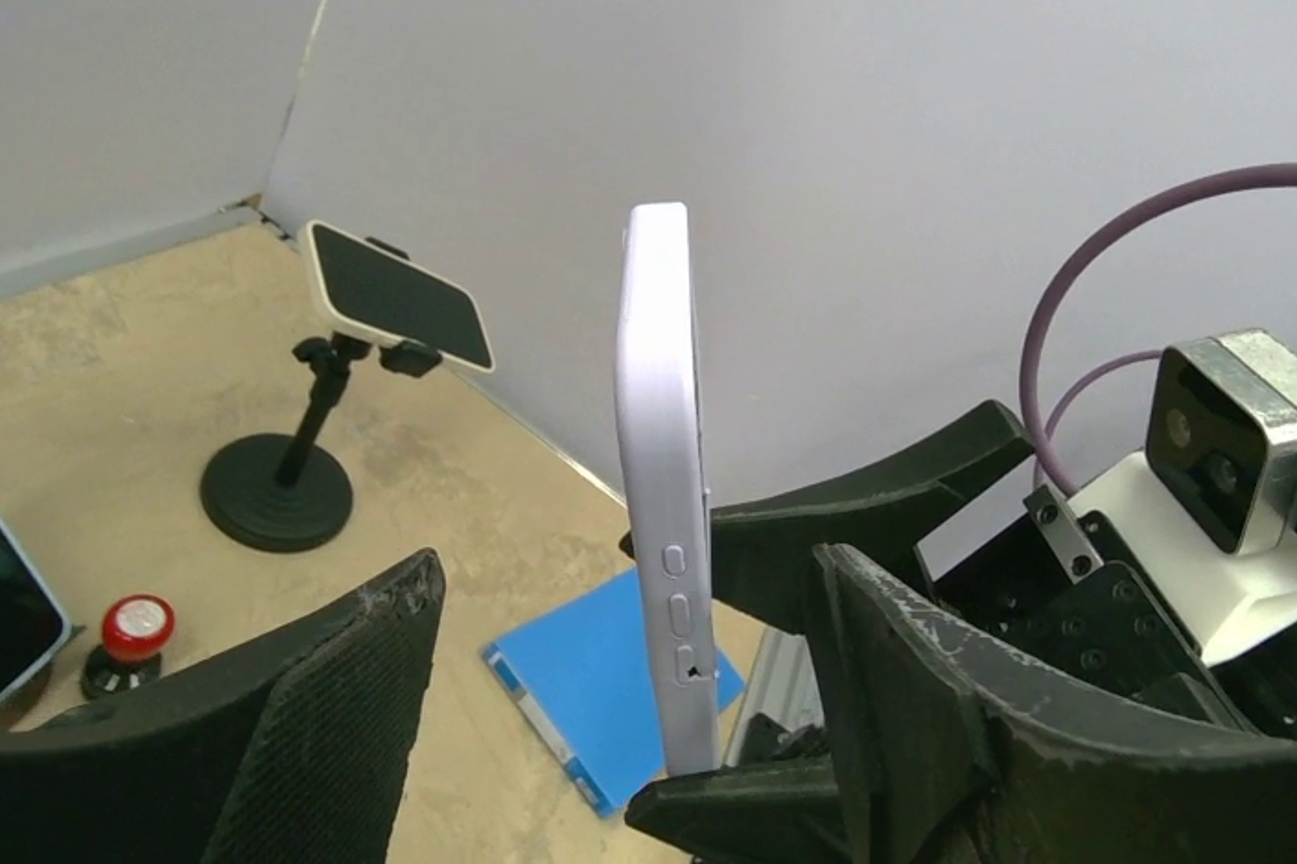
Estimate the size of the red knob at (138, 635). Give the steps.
Actual size ≈ 3.7 cm
Endpoints: (138, 594), (138, 660)
Size in the image = 660 − 594 = 66 px
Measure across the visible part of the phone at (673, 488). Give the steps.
Actual size ≈ 1.2 cm
Endpoints: (625, 492), (704, 486)
Size in the image = √((704 − 625)² + (492 − 486)²) = 79 px
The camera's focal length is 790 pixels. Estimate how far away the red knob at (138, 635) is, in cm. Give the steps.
Distance = focal length × actual size / size in the image = 790 × 3.7 / 66 = 44.3 cm
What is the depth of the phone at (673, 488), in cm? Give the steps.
Distance = focal length × actual size / size in the image = 790 × 1.2 / 79 = 12.0 cm
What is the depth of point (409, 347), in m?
0.493
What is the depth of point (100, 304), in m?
0.664
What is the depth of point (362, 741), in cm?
10.6
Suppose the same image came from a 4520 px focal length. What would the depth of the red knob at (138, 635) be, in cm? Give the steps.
Distance = focal length × actual size / size in the image = 4520 × 3.7 / 66 = 253.4 cm
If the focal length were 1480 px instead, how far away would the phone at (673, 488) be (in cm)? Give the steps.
Distance = focal length × actual size / size in the image = 1480 × 1.2 / 79 = 22.5 cm
